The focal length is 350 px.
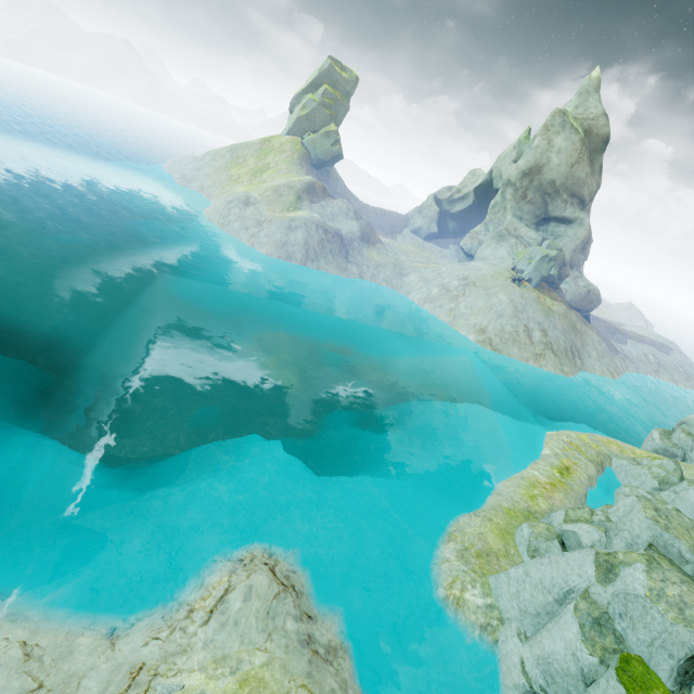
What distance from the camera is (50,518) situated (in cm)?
1064

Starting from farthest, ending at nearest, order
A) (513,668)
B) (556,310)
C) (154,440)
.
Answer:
1. (556,310)
2. (154,440)
3. (513,668)

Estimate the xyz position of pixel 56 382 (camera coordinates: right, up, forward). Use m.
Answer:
(-16.08, -1.95, 19.23)

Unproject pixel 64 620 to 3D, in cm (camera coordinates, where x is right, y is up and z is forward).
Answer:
(-658, -637, 808)

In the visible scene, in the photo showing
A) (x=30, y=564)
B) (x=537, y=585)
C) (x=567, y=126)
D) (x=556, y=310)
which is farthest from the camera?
(x=567, y=126)

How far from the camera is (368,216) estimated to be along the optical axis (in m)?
67.4

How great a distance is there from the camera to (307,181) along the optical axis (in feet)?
153

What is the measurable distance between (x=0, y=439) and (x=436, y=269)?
143 ft

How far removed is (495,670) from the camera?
10.5 meters

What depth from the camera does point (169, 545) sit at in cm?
1045

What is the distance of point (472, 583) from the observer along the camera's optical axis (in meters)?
11.9

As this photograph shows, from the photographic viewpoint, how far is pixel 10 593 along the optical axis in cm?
823

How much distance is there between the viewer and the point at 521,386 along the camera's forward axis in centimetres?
3512

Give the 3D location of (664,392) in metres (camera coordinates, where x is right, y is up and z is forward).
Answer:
(46.90, -6.65, 51.31)

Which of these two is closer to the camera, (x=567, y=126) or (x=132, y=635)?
(x=132, y=635)

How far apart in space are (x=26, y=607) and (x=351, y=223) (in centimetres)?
4648

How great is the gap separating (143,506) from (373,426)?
15.9 m

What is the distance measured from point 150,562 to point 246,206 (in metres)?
40.6

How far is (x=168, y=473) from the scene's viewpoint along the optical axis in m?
14.7

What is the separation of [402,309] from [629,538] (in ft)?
107

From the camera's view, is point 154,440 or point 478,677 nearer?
point 478,677

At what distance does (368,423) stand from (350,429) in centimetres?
350

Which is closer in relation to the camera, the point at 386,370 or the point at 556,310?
the point at 386,370
